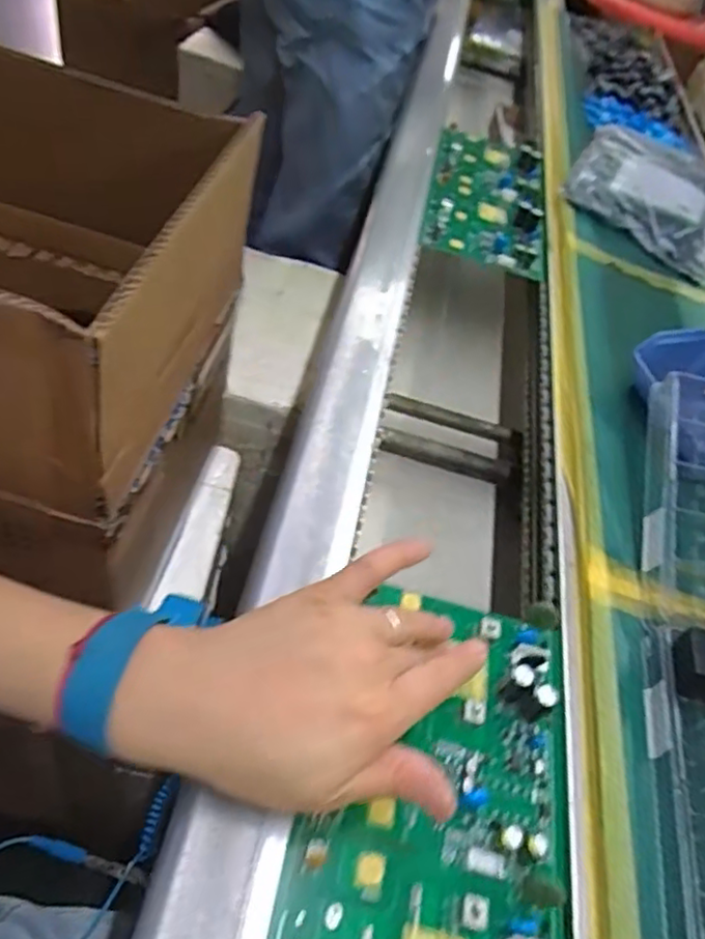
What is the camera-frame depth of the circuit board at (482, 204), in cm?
69.4
